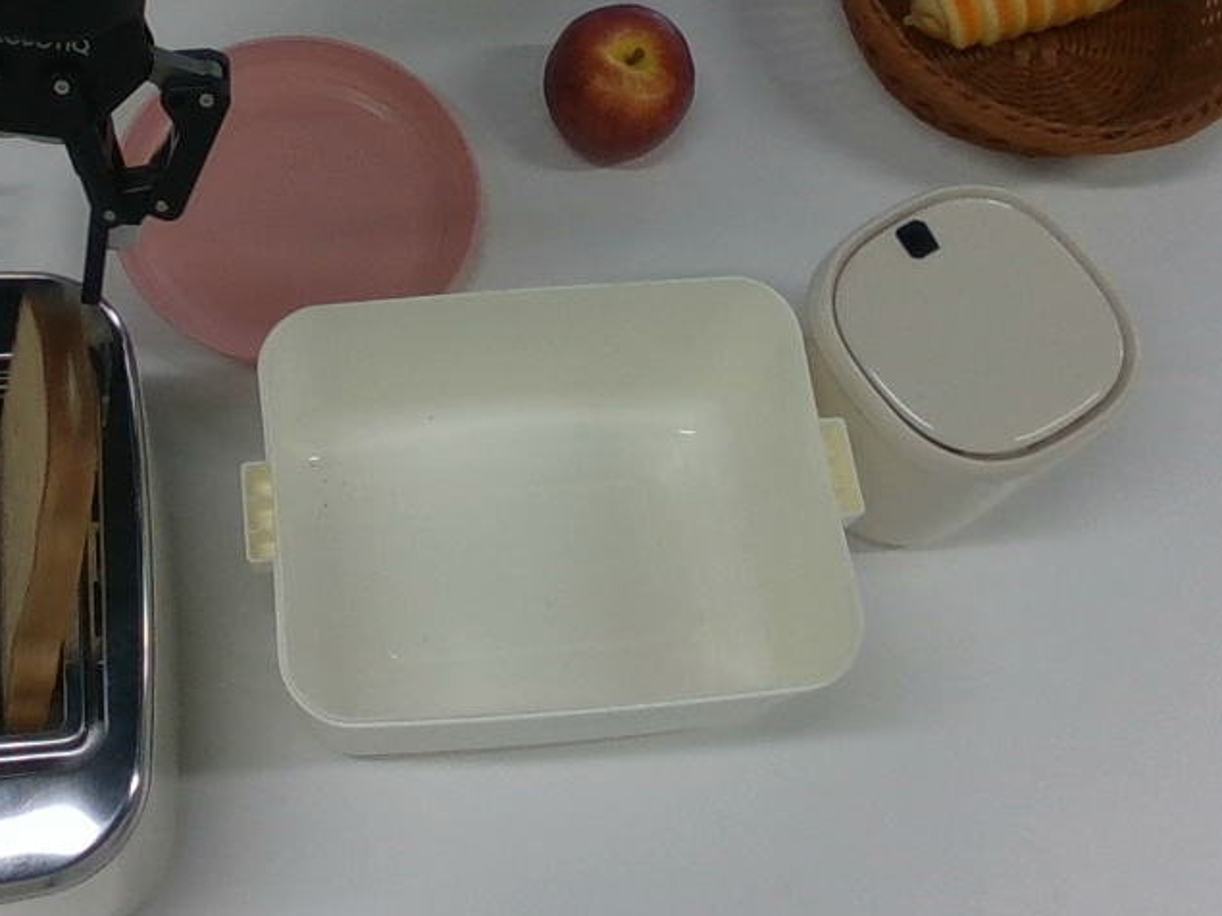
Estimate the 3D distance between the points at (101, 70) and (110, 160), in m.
0.038
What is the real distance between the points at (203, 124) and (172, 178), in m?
0.025
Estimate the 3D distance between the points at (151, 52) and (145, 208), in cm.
6.1
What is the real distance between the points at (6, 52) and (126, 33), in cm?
4.0
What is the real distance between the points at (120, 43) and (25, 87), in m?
0.036
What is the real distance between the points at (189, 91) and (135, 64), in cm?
2.3
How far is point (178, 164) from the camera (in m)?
0.598
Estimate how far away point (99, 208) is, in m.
0.608
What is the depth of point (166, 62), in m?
0.583
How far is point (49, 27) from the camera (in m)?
0.536
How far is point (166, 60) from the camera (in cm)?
58.3
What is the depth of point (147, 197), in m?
0.608
